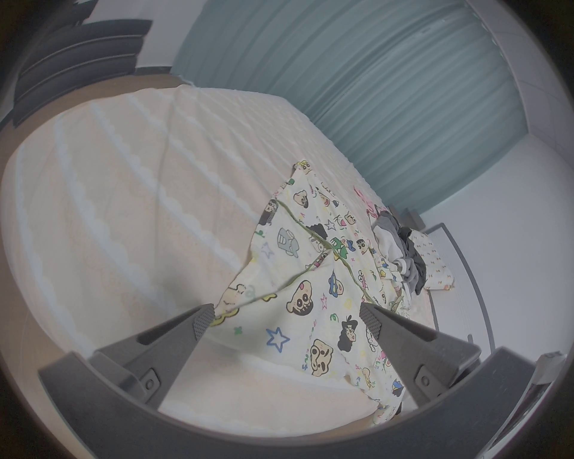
the surface at x=285, y=297 camera range (cm): 16.2
depth to the surface at x=159, y=174 (cm): 14.5
sensor-to-surface at x=318, y=89 distance (cm): 101.5
more distant: the surface at x=354, y=189 or the surface at x=379, y=205: surface at x=379, y=205
